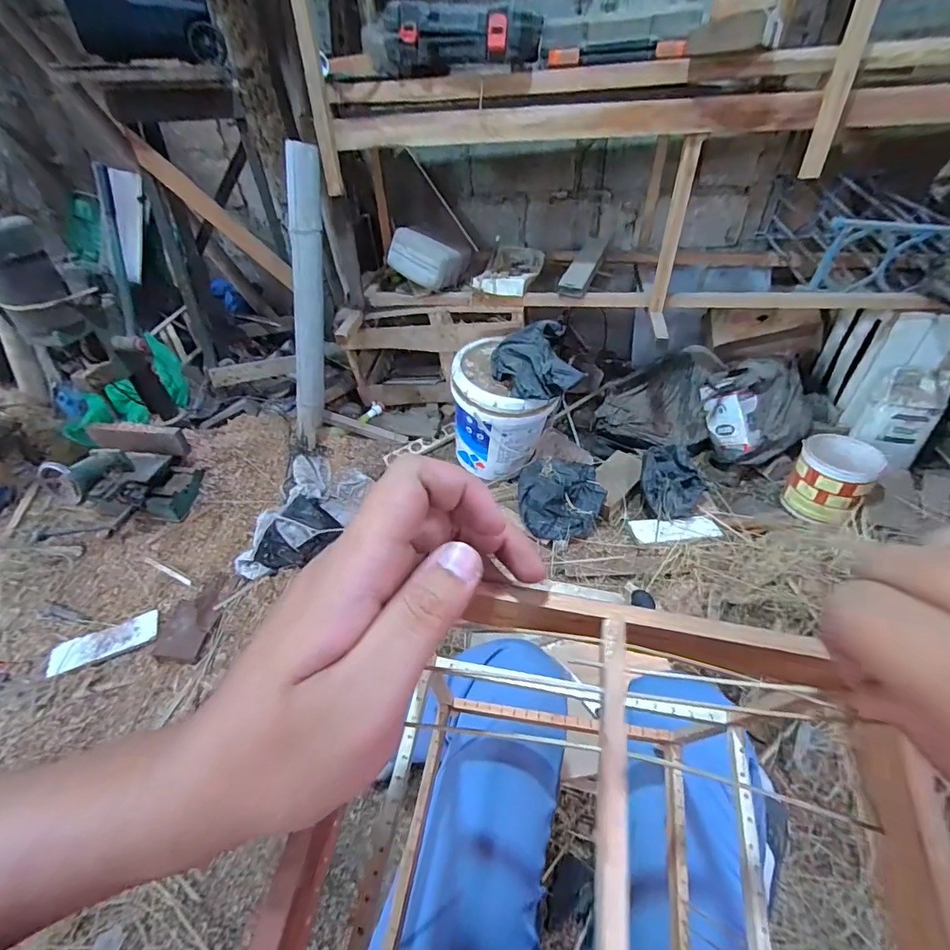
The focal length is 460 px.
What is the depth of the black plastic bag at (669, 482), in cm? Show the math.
Edge pixels: (673, 445), (673, 519)
Real span ~ 20.9 cm
Span in pixels = 519 - 445 = 74 px
Distance = focal length * real span / span in pixels = 460 * 20.9 / 74 = 129.9 cm
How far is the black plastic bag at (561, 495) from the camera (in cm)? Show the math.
Edge pixels: (517, 500), (605, 500)
Real span ~ 24.5 cm
Span in pixels = 605 - 517 = 88 px
Distance = focal length * real span / span in pixels = 460 * 24.5 / 88 = 128.1 cm
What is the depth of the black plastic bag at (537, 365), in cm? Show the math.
Edge pixels: (490, 361), (565, 332)
Real span ~ 20.7 cm
Span in pixels = sqrt((565 - 490)**2 + (361 - 332)**2) = 80 px
Distance = focal length * real span / span in pixels = 460 * 20.7 / 80 = 119.0 cm
